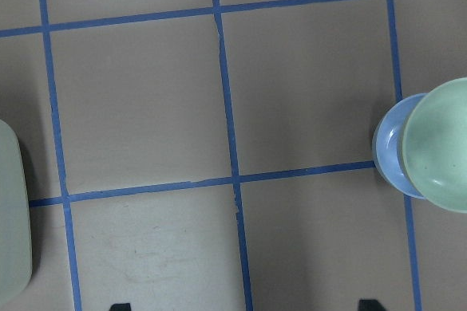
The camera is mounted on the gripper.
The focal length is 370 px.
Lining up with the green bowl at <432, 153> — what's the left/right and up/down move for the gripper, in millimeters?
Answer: right by 270 and up by 51
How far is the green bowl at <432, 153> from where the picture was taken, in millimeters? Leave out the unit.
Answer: 482
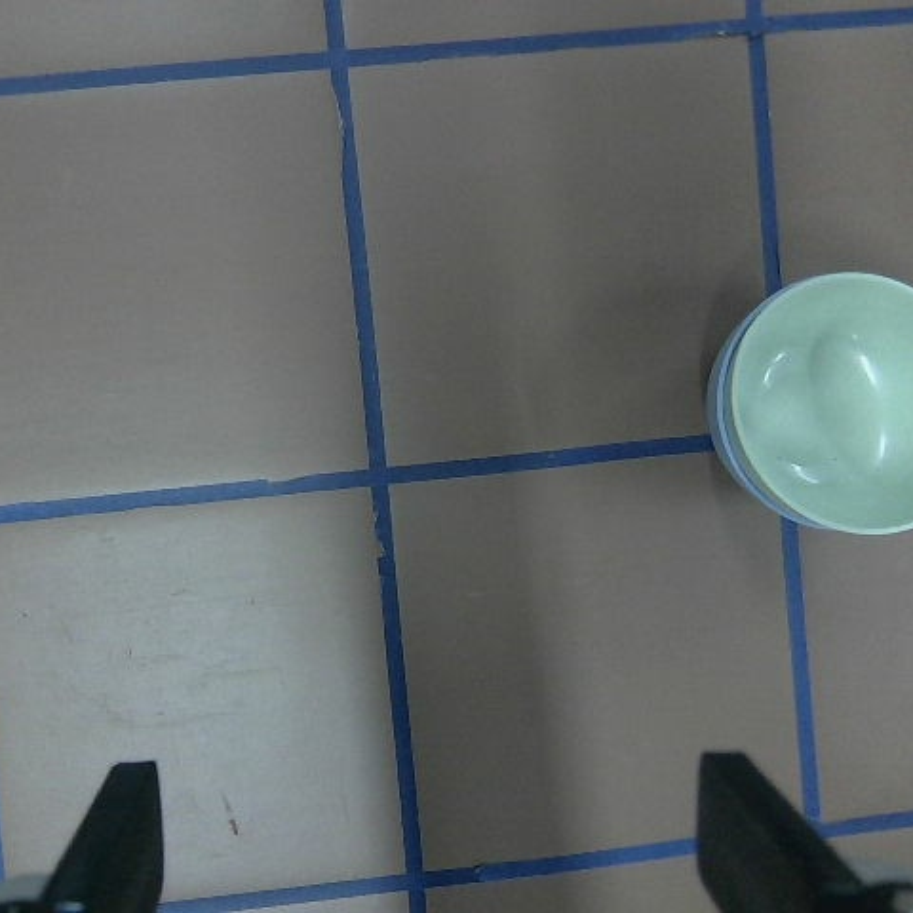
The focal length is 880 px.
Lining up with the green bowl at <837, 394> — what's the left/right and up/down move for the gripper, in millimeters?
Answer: right by 259 and up by 56
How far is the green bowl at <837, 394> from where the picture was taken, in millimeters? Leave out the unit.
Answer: 500
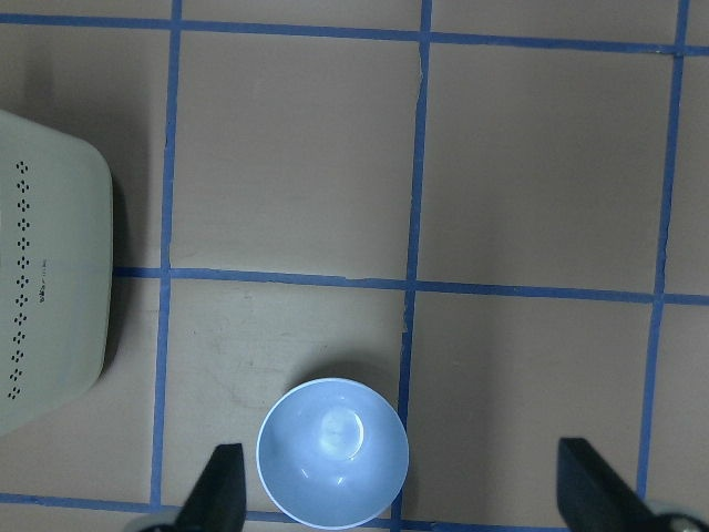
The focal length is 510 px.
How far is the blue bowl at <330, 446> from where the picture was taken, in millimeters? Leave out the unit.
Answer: 508
